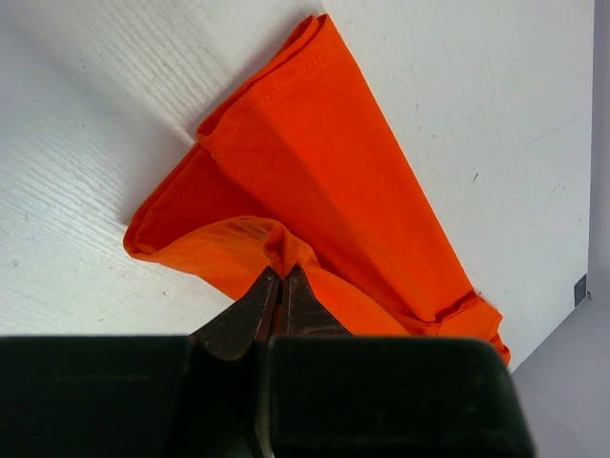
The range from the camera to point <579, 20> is 34 centimeters.
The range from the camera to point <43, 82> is 17 centimeters.
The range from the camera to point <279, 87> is 22 centimeters.
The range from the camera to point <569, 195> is 50 centimeters.
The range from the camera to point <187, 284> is 27 centimeters.
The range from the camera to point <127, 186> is 21 centimeters.
